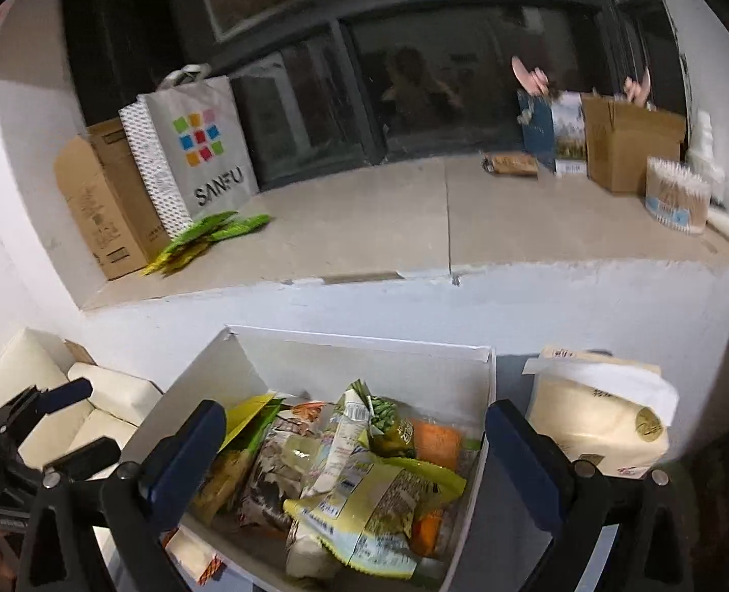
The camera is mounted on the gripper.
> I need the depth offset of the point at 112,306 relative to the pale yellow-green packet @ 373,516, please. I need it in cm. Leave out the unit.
37.0
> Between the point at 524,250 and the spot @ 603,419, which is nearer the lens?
spot @ 603,419
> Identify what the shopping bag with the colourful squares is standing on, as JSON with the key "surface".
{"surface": "window sill"}
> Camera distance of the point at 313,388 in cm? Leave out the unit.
34.2
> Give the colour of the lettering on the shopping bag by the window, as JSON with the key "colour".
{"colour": "black"}
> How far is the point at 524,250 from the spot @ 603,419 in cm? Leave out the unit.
19.1
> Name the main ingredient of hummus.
Chickpeas
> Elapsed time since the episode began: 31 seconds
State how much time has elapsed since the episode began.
31 seconds
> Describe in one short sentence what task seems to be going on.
A robot gripper seems to be picking or placing packets in an open box.
